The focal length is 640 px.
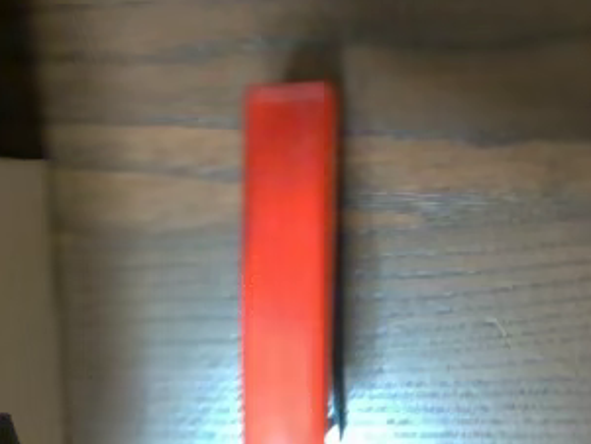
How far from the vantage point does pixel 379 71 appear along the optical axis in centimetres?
17.5

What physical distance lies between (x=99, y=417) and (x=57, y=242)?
5.6cm

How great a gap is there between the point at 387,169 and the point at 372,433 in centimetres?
7.7

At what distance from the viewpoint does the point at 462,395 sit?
0.178 meters

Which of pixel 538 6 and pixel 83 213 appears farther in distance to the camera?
pixel 83 213

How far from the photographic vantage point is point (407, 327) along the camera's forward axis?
180mm

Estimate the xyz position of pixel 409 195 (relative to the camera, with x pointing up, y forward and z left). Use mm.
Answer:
(7, 177, -32)

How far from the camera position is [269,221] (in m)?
0.154

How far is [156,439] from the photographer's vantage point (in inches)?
7.81

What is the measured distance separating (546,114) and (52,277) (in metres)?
0.153

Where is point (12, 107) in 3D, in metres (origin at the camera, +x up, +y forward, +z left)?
(0.035, 0.199, 0.087)

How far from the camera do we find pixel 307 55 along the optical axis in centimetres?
17.9

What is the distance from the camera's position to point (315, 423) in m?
0.151

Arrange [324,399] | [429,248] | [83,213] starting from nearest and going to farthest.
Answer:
[324,399]
[429,248]
[83,213]

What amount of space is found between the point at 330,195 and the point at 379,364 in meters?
0.056

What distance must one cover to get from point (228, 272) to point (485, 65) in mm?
93

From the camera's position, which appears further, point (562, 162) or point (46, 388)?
point (46, 388)

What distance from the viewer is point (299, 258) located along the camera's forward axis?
152mm

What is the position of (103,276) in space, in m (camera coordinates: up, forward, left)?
(-0.017, 0.197, 0.059)

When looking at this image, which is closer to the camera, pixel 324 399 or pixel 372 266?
pixel 324 399

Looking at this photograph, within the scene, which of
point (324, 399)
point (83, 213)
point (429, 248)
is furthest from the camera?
point (83, 213)

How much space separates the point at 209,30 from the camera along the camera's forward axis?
184 millimetres

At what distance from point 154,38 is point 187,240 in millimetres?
60
